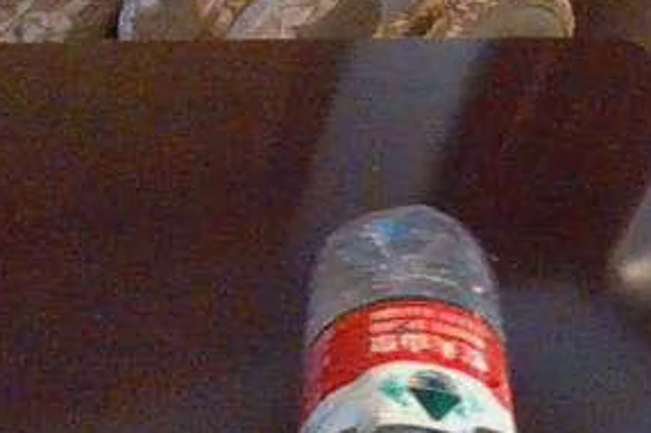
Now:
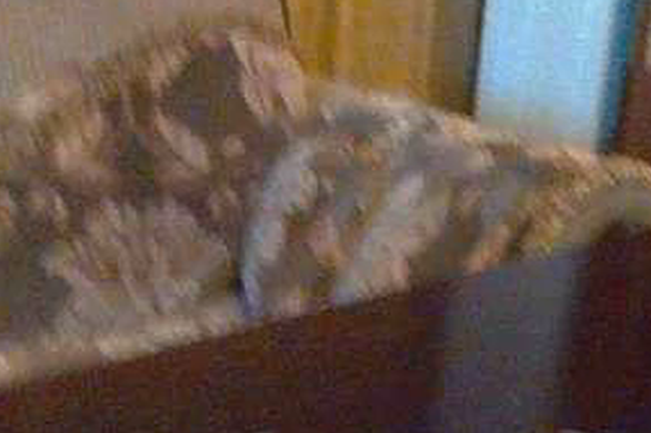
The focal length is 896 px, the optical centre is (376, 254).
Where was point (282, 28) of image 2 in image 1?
out of view
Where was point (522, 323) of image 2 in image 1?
[400, 99]
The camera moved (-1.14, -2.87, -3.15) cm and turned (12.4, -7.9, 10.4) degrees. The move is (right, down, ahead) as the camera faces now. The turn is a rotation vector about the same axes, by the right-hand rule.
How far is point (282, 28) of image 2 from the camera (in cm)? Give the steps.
In image 1: out of view, so can't triangulate
Depth ≈ 183.3 cm
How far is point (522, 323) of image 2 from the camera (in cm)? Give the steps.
In image 1: (400, 99)
Lens distortion: small
Without the rotation = (400, 99) rotated by (-12.4, 7.9, -10.4) degrees = (513, 280)
Disparity in y = 280 - 323 = -43 px
Pixels from centre = 280 - 254 = 26 px
Depth = (focal length * move down - pixels from centre * move ahead) / disparity = (896 * (-2.87) - 26 * (-3.15)) / (-43) = (-2571.52 - (-81.9)) / (-43) = -2489.62 / (-43) = 57.9 cm
